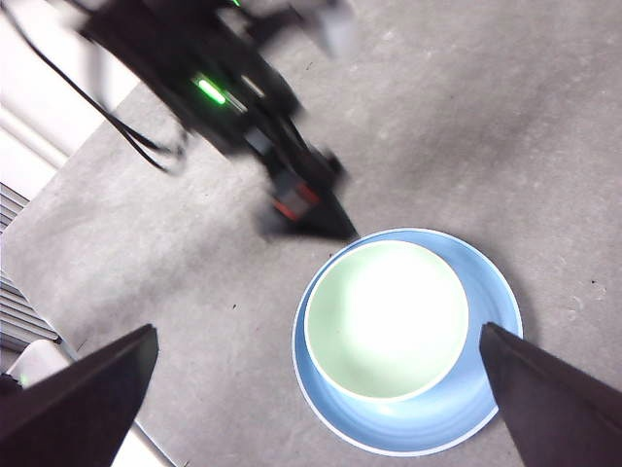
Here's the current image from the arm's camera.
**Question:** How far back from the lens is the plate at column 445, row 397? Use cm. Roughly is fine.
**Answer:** 36

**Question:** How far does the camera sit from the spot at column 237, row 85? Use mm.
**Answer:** 254

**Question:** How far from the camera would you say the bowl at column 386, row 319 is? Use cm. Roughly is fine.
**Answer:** 41

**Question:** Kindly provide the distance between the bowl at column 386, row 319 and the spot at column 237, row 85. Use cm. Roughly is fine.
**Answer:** 25

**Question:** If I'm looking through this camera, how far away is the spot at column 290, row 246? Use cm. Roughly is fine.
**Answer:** 50

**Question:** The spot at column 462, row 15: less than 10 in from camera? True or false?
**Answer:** False

